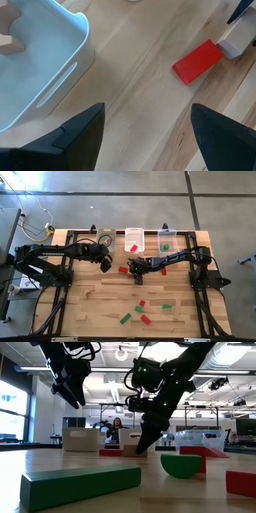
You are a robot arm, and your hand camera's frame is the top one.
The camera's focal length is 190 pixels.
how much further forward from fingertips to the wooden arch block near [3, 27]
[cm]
15.7
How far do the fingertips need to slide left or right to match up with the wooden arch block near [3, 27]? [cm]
18.4 left
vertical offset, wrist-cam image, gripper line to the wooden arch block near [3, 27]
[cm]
3.7 up
